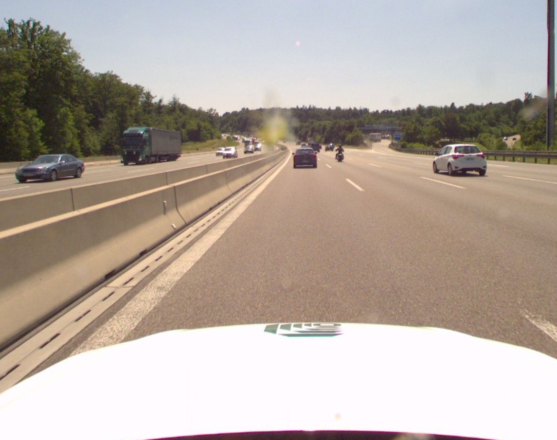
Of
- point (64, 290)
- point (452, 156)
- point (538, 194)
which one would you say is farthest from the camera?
point (452, 156)

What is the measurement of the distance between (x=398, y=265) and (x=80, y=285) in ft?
12.4

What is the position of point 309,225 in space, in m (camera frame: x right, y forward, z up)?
(0.63, 9.51, -0.09)

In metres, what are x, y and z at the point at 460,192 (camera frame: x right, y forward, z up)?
(5.92, 15.16, 0.90)

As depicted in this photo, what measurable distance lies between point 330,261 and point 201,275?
172cm

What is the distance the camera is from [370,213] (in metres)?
11.0

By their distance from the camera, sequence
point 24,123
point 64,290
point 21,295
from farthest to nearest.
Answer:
point 24,123
point 64,290
point 21,295

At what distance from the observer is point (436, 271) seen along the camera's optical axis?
5.82 metres

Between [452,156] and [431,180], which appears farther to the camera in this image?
[452,156]

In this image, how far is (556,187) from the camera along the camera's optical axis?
1577 cm

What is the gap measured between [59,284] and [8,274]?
0.71 meters

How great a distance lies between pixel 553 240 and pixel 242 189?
11827 mm

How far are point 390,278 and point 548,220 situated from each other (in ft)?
18.3

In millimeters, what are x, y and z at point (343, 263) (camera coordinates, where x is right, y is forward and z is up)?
(875, 6395, -542)

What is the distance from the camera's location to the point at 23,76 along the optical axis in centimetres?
6734

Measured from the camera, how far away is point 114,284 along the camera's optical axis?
5.80 meters

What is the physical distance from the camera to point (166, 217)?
28.2 ft

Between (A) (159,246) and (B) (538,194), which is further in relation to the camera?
(B) (538,194)

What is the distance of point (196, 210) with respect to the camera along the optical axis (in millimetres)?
10632

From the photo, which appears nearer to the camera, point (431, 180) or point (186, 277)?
point (186, 277)

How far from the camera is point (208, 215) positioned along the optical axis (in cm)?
1142

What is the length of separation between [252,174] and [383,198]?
30.9 feet

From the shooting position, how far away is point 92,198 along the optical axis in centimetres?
977
